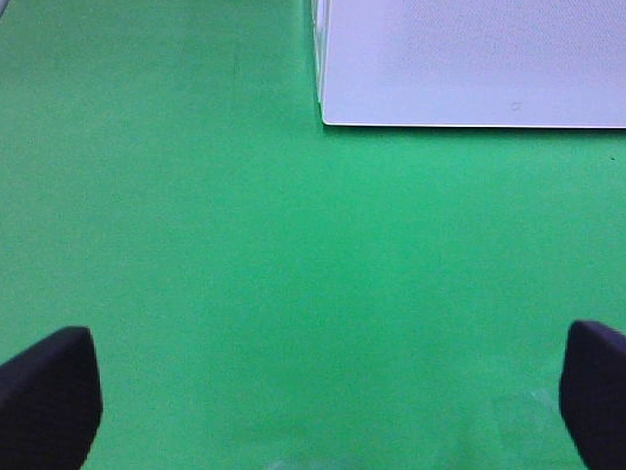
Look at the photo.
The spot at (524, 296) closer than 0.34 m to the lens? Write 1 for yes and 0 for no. 0
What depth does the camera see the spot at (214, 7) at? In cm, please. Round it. Maybe 70 cm.
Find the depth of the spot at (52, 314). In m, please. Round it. That's 0.42 m.
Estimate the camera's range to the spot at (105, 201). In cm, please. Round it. The camera is 49 cm from the spot at (105, 201).
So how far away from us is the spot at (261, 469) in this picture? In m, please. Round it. Close to 0.35 m.
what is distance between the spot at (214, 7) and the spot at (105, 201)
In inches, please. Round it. That's roughly 13 in.
